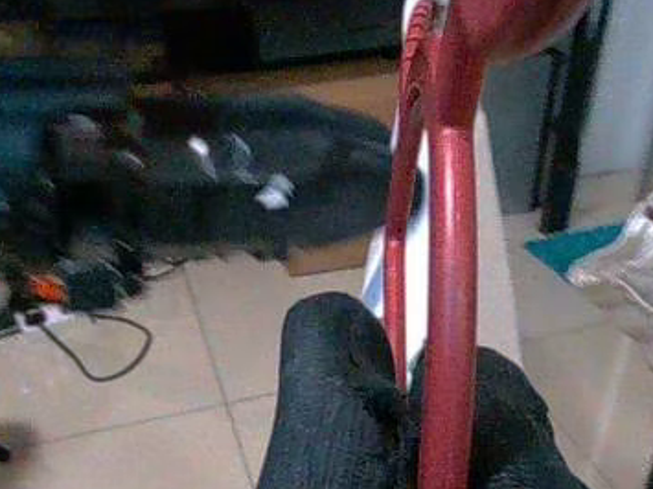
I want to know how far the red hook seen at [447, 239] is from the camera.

6 centimeters.

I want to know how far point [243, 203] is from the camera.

17 centimeters.

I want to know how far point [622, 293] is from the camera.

58 centimeters.

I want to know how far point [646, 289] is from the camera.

55 centimeters.

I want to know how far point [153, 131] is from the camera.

17 centimeters.

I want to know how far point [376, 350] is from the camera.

9 centimeters.

